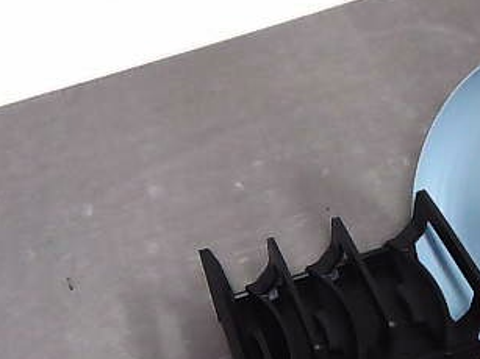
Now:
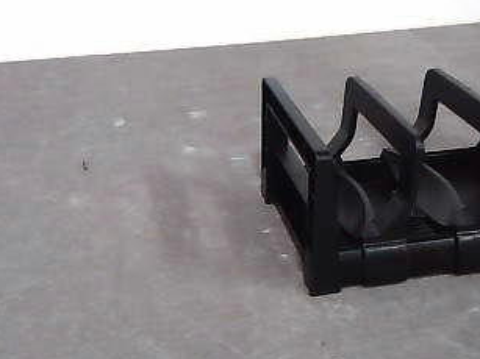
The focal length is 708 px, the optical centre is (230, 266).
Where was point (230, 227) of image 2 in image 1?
[193, 358]
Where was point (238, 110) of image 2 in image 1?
[189, 178]
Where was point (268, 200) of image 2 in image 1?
[220, 319]
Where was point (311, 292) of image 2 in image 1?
out of view
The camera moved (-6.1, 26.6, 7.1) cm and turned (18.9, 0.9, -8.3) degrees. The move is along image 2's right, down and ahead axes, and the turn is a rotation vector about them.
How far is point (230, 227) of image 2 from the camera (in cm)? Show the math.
Same point in image 1: (193, 358)
Lens distortion: small
Corrected for the turn = (193, 358) rotated by (-18.9, -0.9, 8.3) degrees = (145, 607)
Disparity in y = 607 - 227 = 380 px
Pixels from centre = 607 - 266 = 341 px
Depth = (focal length · move down - pixels from centre · move ahead) / disparity = (708 · 26.6 - 341 · 7.1) / 380 = (18832.8 - 2421.1) / 380 = 16411.7 / 380 = 43.2 cm
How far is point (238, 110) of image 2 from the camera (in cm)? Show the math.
Same point in image 1: (189, 178)
Lens distortion: small
Corrected for the turn = (189, 178) rotated by (-18.9, -0.9, 8.3) degrees = (173, 407)
Disparity in y = 407 - 110 = 297 px
Pixels from centre = 407 - 266 = 141 px
Depth = (focal length · move down - pixels from centre · move ahead) / disparity = (708 · 26.6 - 141 · 7.1) / 297 = (18832.8 - 1001.1) / 297 = 17831.7 / 297 = 60.0 cm
